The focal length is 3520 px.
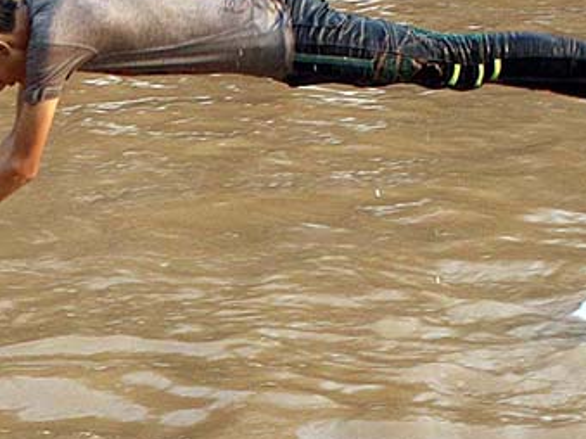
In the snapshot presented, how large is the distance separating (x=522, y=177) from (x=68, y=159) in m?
2.17

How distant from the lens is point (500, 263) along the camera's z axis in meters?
13.3

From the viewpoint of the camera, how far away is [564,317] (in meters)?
12.3

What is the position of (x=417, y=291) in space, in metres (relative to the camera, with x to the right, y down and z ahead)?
(0.45, 0.26, 12.80)

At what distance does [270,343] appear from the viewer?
466 inches

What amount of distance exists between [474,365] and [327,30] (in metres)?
1.42

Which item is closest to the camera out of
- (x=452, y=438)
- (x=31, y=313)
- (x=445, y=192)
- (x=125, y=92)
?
(x=452, y=438)

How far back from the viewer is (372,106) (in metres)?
17.2

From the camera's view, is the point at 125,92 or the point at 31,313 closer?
the point at 31,313

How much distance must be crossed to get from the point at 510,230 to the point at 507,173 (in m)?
1.28

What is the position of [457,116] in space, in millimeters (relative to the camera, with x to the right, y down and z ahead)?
(783, -490, 16850)

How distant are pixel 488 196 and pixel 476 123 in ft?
6.51

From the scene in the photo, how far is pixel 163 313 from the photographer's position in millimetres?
12434

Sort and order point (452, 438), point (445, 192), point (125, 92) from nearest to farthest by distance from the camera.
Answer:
1. point (452, 438)
2. point (445, 192)
3. point (125, 92)

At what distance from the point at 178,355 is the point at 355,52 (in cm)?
151

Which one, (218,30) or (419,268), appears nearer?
(218,30)

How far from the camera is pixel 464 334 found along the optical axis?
39.5 ft

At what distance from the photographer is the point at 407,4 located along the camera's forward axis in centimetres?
2045

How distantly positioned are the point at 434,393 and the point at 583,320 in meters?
1.24

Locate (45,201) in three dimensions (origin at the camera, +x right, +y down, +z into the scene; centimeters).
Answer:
(-105, -8, 1492)

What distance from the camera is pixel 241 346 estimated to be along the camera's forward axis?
1177 cm

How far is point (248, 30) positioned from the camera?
1059cm

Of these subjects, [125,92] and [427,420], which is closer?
[427,420]
